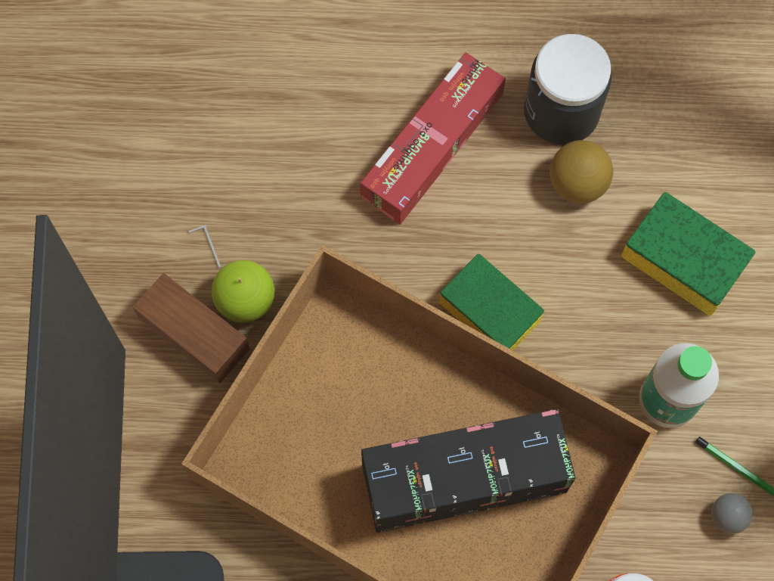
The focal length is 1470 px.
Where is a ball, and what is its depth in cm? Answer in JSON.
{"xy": [732, 513], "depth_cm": 143.6}
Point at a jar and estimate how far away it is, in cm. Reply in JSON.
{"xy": [567, 88], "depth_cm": 150.7}
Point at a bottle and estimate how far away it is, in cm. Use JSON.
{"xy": [679, 385], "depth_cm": 140.1}
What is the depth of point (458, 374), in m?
1.52
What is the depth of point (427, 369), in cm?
151.9
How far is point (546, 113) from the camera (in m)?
1.54
